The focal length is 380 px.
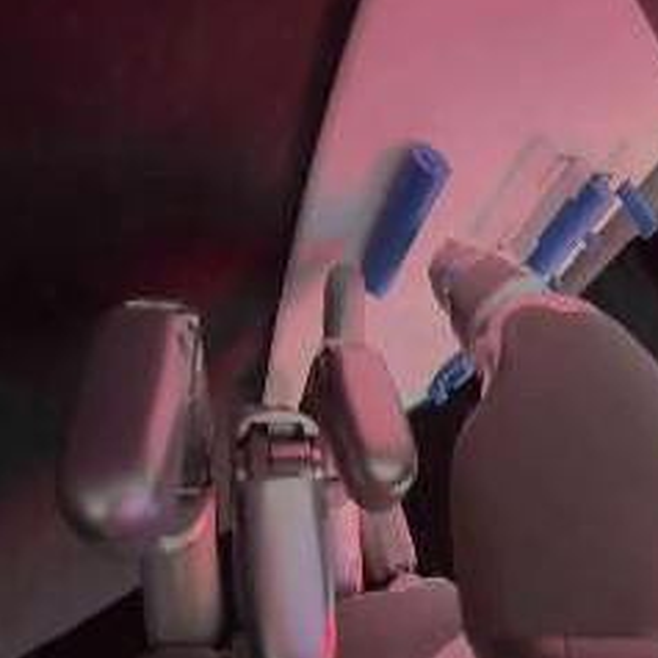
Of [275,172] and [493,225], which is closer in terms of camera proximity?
[275,172]

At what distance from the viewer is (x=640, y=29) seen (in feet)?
0.360

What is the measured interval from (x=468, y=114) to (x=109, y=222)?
0.111m

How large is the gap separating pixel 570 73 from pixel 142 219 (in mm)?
158

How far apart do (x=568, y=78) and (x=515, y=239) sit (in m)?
0.077

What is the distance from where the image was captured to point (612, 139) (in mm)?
175

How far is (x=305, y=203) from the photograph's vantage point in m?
0.112

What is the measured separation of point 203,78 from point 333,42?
3.1 centimetres

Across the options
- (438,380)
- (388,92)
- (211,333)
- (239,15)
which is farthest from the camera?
(438,380)

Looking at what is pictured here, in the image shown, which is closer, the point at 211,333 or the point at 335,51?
the point at 335,51

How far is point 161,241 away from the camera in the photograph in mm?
96

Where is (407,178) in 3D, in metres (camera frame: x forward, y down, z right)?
(0.111, -0.038, 0.023)

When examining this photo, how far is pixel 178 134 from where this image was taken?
0.257ft

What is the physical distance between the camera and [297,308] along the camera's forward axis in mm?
149

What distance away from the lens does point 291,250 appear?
0.126 metres

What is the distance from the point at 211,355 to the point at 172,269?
0.043 m

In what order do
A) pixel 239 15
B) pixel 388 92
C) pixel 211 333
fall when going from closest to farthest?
pixel 239 15
pixel 388 92
pixel 211 333

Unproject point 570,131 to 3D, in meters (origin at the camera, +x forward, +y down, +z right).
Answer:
(0.149, -0.083, 0.115)

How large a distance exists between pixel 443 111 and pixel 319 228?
0.051 metres

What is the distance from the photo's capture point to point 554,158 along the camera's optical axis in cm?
13.8

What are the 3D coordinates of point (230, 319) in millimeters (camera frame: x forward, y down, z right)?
(134, -3, -35)

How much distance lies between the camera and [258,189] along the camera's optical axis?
0.102m

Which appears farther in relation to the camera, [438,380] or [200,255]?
[438,380]
